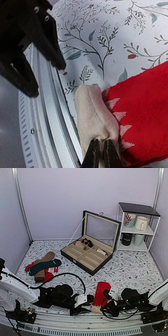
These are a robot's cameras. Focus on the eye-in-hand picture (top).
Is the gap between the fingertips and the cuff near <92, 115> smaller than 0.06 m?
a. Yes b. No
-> a
